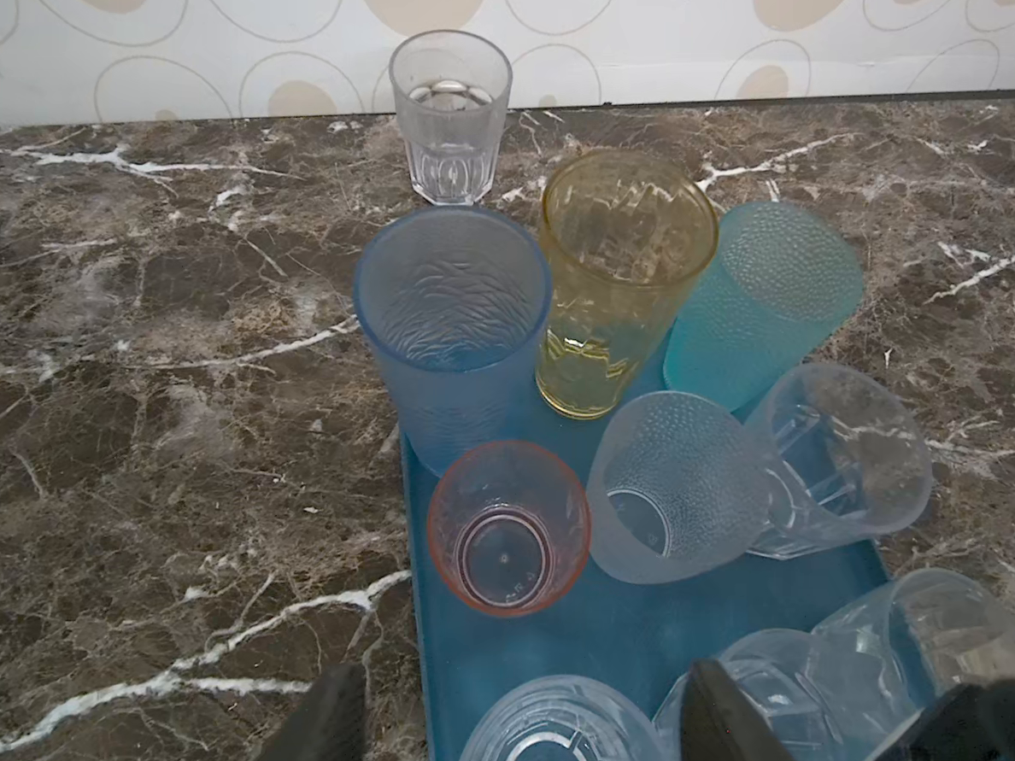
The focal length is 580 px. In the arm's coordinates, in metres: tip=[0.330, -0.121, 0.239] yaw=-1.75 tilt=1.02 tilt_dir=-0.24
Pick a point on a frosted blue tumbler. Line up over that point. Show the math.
Frosted blue tumbler: at (746, 330)
Going straight down, the gripper lands at: (478, 730)
Error right in the picture ≈ 0.133 m
Error up in the picture ≈ 0.165 m
Picture right, in the arm's axes = (cos(yaw), sin(yaw)) = (cos(-1.75), sin(-1.75)) = (-0.178, -0.984)
Picture up, in the arm's axes = (-sin(yaw), cos(yaw)) = (0.984, -0.178)
Move = error right * picture right + error up * picture up = 0.133 * (-0.178, -0.984) + 0.165 * (0.984, -0.178) = (0.139, -0.160) m
New position = tip + move = (0.330, -0.121) + (0.139, -0.160) = (0.469, -0.281) m
Distance to move = sqrt(0.139^2 + (-0.160)^2) = 0.212 m
Lined up already (within 0.02 m)? 0.212 >= 0.02, so no
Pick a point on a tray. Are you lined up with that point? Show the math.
Tray: at (626, 635)
Going straight down, the gripper lands at: (478, 730)
Error right in the picture ≈ 0.084 m
Error up in the picture ≈ 0.043 m
Picture right, in the arm's axes = (cos(yaw), sin(yaw)) = (cos(-1.75), sin(-1.75)) = (-0.178, -0.984)
Picture up, in the arm's axes = (-sin(yaw), cos(yaw)) = (0.984, -0.178)
Move = error right * picture right + error up * picture up = 0.084 * (-0.178, -0.984) + 0.043 * (0.984, -0.178) = (0.027, -0.090) m
New position = tip + move = (0.330, -0.121) + (0.027, -0.090) = (0.357, -0.211) m
Distance to move = sqrt(0.027^2 + (-0.090)^2) = 0.094 m
Lined up (within 0.02 m)? 0.094 >= 0.02, so no
